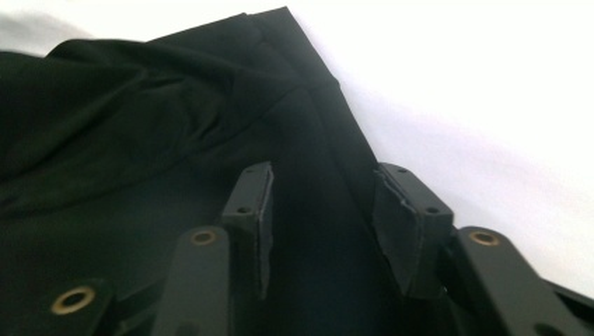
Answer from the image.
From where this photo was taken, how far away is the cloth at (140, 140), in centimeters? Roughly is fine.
Approximately 16cm
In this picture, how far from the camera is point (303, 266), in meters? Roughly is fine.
Approximately 0.11m
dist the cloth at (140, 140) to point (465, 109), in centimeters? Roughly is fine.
Approximately 19cm
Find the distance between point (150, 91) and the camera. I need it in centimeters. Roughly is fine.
Approximately 18cm
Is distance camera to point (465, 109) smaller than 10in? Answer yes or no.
Yes
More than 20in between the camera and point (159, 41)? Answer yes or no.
No
